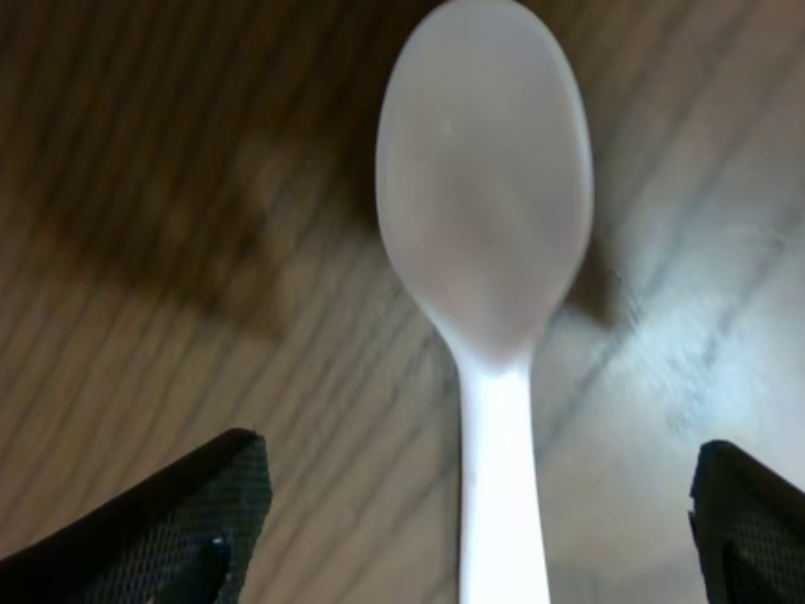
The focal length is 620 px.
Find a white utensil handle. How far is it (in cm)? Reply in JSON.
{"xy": [501, 518], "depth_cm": 12.9}
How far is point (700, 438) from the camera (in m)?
0.124
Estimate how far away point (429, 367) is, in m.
0.115
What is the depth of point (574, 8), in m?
0.090
